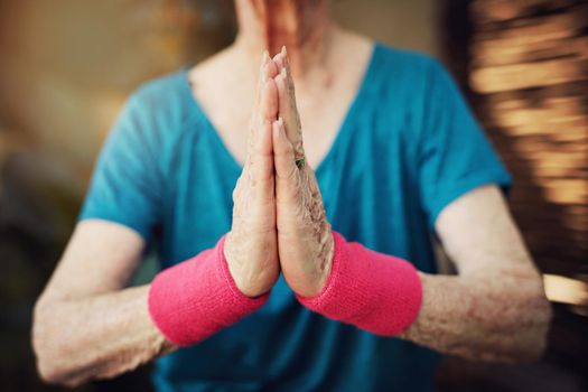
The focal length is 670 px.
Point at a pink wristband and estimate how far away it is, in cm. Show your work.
Pixel: (369, 290)
Edges: (327, 278), (420, 305)
Apparent size = sqrt((420 - 327)^2 + (305 - 278)^2) = 97 px
Physical size: about 7.0 cm
Depth = focal length * physical size / apparent size = 670 * 7.0 / 97 = 48.4 cm
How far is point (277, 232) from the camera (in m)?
0.47
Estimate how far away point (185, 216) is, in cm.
59.0
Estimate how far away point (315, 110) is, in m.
0.60
